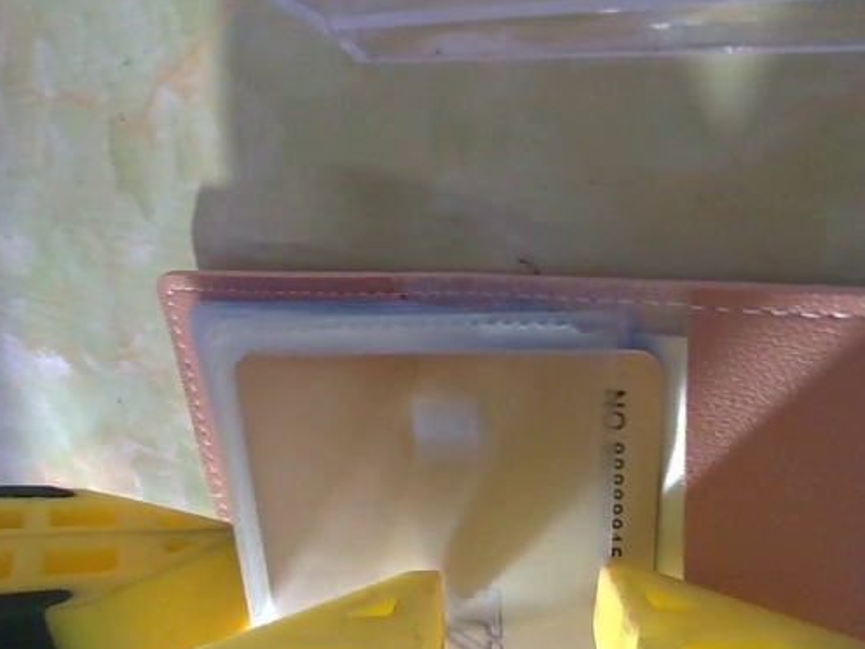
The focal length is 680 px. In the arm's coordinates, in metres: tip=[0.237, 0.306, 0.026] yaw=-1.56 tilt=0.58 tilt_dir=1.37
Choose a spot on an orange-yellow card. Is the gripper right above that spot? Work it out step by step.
Orange-yellow card: pixel (403, 440)
Spot straight below the gripper: (543, 577)
Gap right in the image ~ -0.022 m
Gap up in the image ~ 0.018 m
Image right, in the arm's axes = (cos(yaw), sin(yaw)) = (cos(-1.56), sin(-1.56)) = (0.011, -1.000)
Image up, in the arm's axes = (-sin(yaw), cos(yaw)) = (1.000, 0.011)
Move = gap right * image right + gap up * image up = -0.022 * (0.011, -1.000) + 0.018 * (1.000, 0.011) = (0.018, 0.022) m
Target = tip + move = (0.237, 0.306) + (0.018, 0.022) = (0.255, 0.328) m
Distance to move = sqrt(0.018**2 + 0.022**2) = 0.028 m
Lined up (within 0.02 m)? 0.028 >= 0.02, so no
